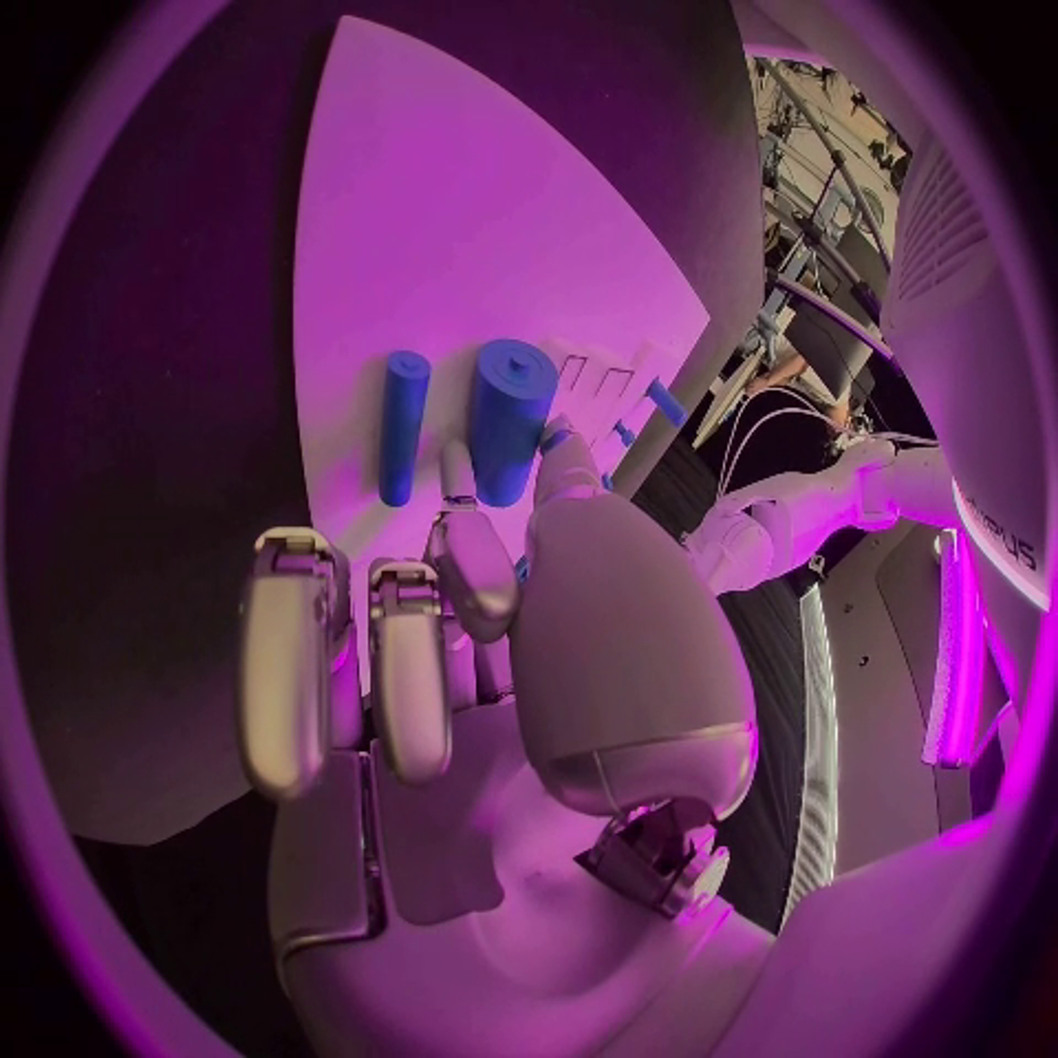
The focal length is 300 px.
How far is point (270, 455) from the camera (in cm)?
7.6
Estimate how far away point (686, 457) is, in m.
1.899
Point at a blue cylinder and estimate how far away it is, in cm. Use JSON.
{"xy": [406, 373], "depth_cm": 8.2}
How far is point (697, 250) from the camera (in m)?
0.166
